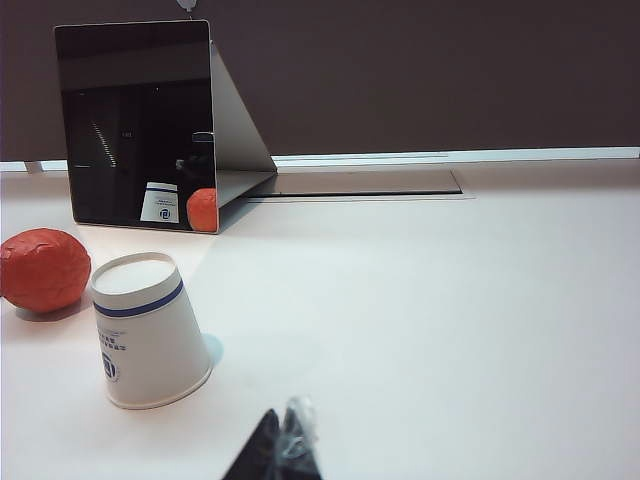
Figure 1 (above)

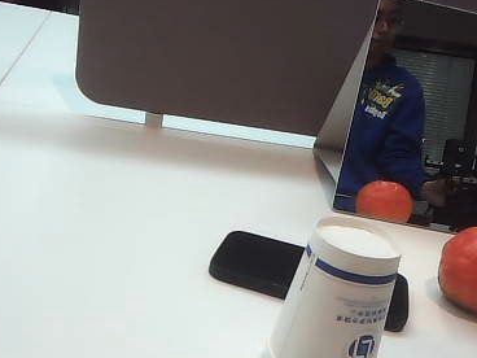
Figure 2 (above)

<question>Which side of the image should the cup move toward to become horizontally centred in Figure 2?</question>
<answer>Left</answer>
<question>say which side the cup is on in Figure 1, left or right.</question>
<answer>Left</answer>
